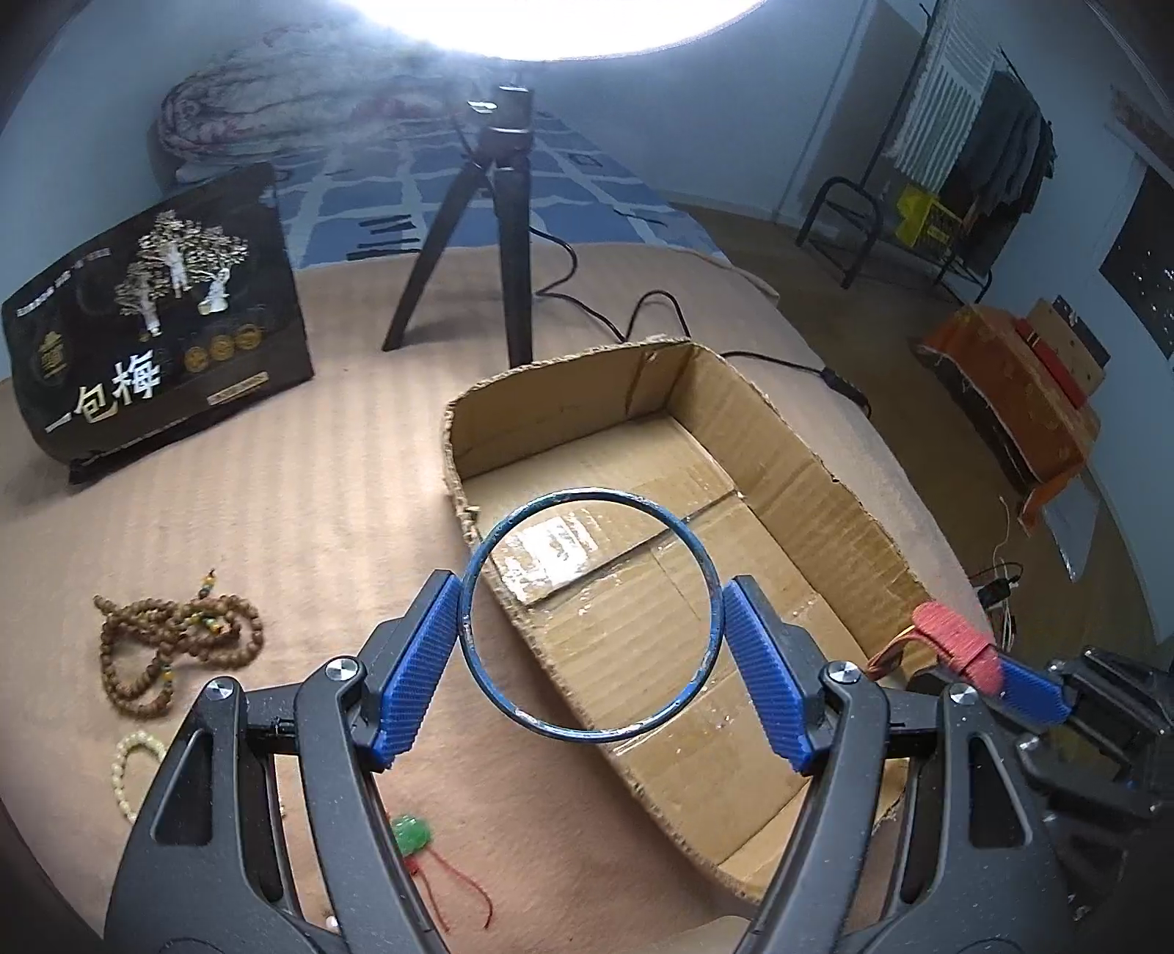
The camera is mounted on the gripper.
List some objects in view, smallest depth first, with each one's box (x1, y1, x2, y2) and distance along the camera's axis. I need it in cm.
black tripod: [382, 86, 533, 367], 20.9 cm
cardboard box: [444, 341, 928, 898], 21.6 cm

